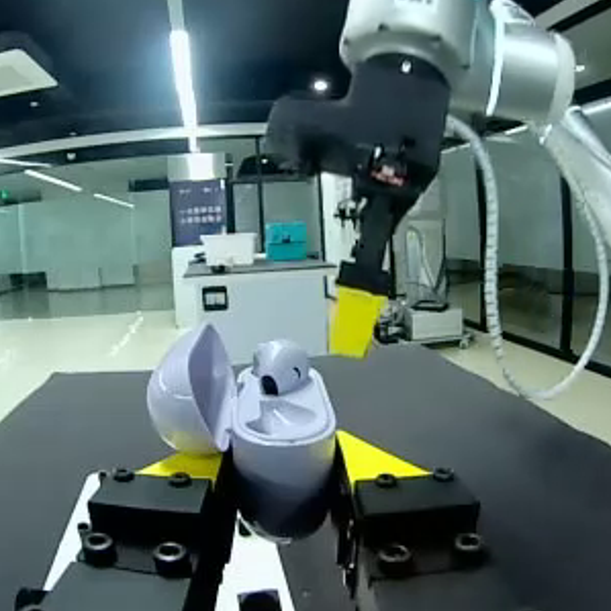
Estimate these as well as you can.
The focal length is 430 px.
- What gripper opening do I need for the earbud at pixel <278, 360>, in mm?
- Around 15 millimeters across.
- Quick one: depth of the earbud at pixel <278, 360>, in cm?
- Close to 11.2 centimeters.
